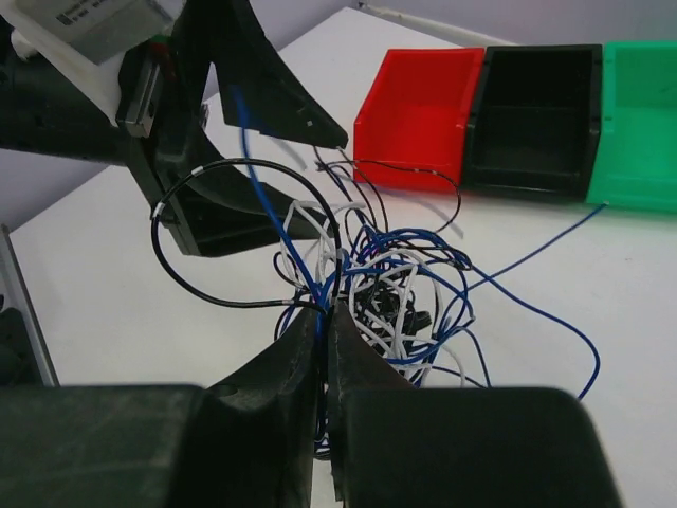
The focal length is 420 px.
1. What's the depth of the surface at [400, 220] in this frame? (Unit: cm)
47.2 centimeters
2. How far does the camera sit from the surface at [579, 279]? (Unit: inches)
15.2 inches
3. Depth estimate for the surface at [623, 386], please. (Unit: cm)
32.7 centimeters
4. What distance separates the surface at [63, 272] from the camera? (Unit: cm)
55.2 centimeters
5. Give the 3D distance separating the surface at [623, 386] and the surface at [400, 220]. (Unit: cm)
25.7 centimeters
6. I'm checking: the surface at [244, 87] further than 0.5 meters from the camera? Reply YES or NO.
NO
